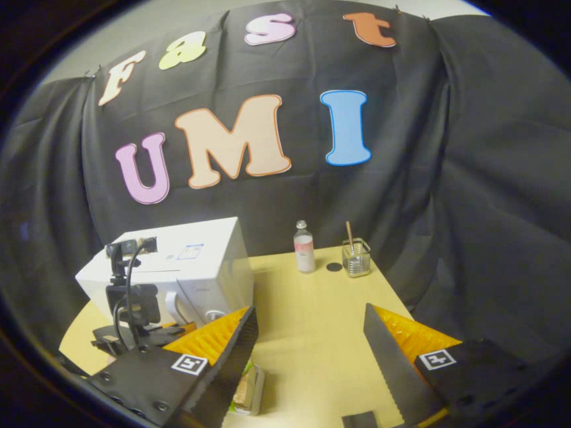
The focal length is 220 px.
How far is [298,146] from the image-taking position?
0.652 metres

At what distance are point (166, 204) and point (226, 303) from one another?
1.851 feet

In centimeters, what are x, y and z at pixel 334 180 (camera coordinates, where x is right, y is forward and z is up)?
(16.7, 69.8, 13.0)

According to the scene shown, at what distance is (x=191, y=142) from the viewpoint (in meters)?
0.638

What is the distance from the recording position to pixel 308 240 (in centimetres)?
64.2

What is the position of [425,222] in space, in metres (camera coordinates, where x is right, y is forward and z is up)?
(0.580, 0.742, -0.037)

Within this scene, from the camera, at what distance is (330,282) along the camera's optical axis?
603mm

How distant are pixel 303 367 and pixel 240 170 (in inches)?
25.83

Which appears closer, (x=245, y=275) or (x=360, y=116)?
(x=245, y=275)

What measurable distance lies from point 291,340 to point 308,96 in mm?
788

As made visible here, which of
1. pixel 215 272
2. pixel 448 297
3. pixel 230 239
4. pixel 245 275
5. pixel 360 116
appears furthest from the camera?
pixel 448 297

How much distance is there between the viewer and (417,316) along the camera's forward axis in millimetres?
858

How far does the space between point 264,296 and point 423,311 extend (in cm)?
87.5

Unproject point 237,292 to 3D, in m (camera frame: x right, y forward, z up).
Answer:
(-0.107, 0.420, -0.189)

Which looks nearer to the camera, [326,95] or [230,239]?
[230,239]

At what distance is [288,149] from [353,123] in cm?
24.0

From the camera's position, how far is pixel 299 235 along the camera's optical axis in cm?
64.8

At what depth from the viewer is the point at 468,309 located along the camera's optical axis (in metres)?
0.518

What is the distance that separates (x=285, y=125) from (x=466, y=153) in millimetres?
639

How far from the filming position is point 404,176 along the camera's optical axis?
2.232 ft

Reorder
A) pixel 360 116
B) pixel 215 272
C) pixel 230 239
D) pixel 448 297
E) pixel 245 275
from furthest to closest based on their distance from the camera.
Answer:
1. pixel 448 297
2. pixel 360 116
3. pixel 245 275
4. pixel 230 239
5. pixel 215 272

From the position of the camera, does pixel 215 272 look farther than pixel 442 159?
No

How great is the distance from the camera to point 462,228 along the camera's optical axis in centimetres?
57.3
